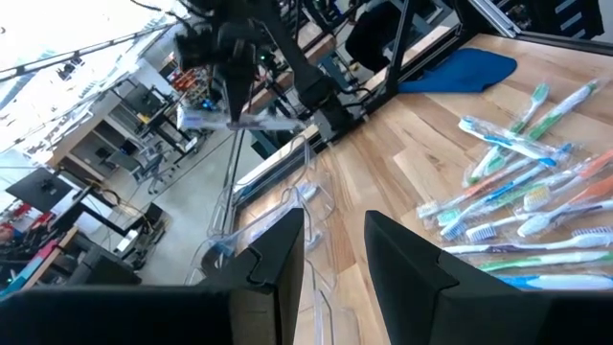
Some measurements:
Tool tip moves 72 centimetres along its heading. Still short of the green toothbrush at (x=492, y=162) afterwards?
No.
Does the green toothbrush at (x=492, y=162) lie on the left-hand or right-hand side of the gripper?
right
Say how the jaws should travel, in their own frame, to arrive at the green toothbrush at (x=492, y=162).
Right: 23.7 centimetres, down: 7.0 centimetres, forward: 30.1 centimetres.
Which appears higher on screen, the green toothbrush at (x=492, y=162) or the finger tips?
The green toothbrush at (x=492, y=162).
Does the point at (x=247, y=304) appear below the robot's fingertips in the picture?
Yes.
